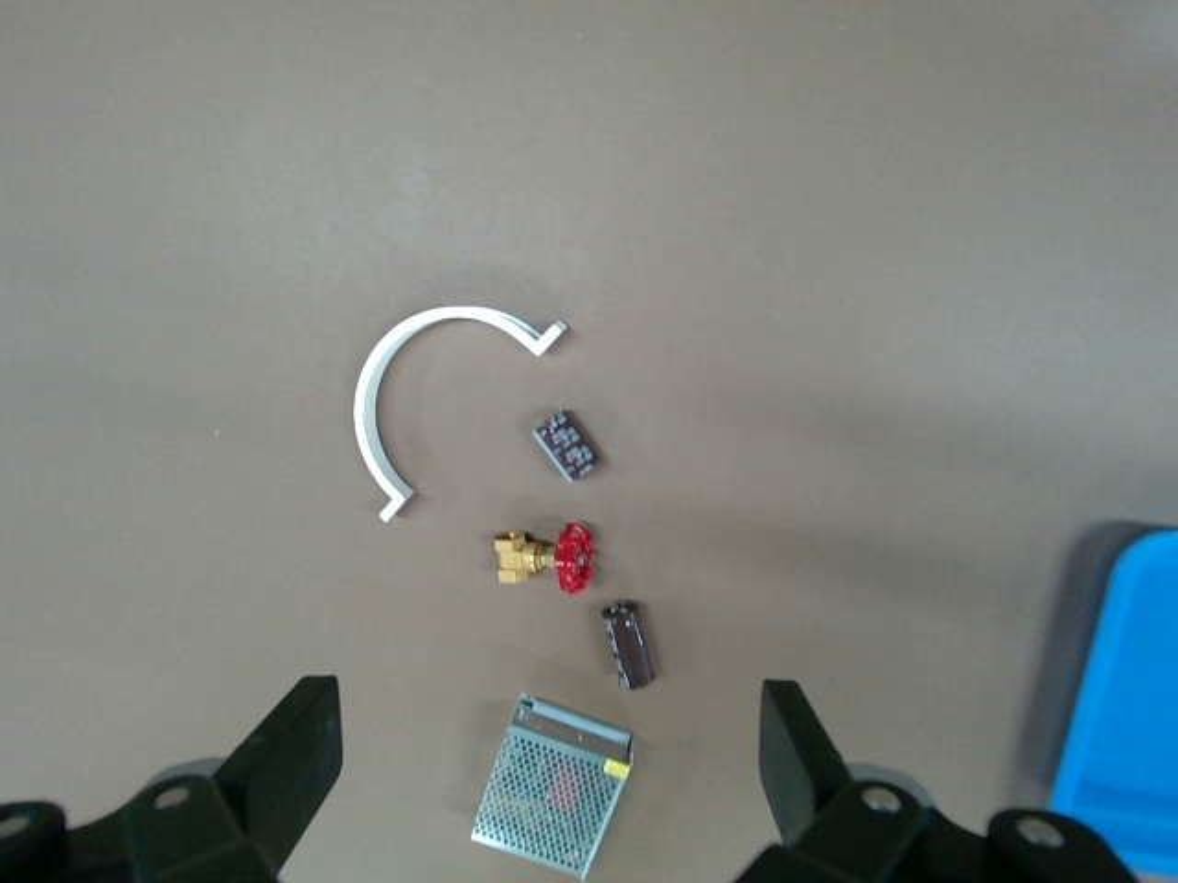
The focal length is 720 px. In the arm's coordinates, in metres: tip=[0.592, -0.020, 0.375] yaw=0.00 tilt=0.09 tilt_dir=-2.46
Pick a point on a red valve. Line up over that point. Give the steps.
Red valve: at (575, 543)
Spot straight below the gripper: (617, 457)
Error right in the picture ≈ -0.030 m
Error up in the picture ≈ -0.058 m
Picture right, in the arm's axes = (cos(yaw), sin(yaw)) = (cos(0.00), sin(0.00)) = (1.000, 0.000)
Picture up, in the arm's axes = (-sin(yaw), cos(yaw)) = (0.000, 1.000)
Move = error right * picture right + error up * picture up = -0.030 * (1.000, 0.000) + (-0.058) * (0.000, 1.000) = (-0.030, -0.058) m
Target = tip + move = (0.592, -0.020) + (-0.030, -0.058) = (0.562, -0.078) m
Length of the move = sqrt((-0.030)^2 + (-0.058)^2) = 0.065 m
Already lined up (within 0.02 m)? 0.065 >= 0.02, so no
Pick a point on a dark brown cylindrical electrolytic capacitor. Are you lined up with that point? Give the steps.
Dark brown cylindrical electrolytic capacitor: at (623, 620)
Spot straight below the gripper: (617, 457)
Error right in the picture ≈ 0.003 m
Error up in the picture ≈ -0.122 m
Picture right, in the arm's axes = (cos(yaw), sin(yaw)) = (cos(0.00), sin(0.00)) = (1.000, 0.000)
Picture up, in the arm's axes = (-sin(yaw), cos(yaw)) = (0.000, 1.000)
Move = error right * picture right + error up * picture up = 0.003 * (1.000, 0.000) + (-0.122) * (0.000, 1.000) = (0.003, -0.122) m
Target = tip + move = (0.592, -0.020) + (0.003, -0.122) = (0.595, -0.142) m
Length of the move = sqrt(0.003^2 + (-0.122)^2) = 0.122 m
Lined up (within 0.02 m)? 0.122 >= 0.02, so no
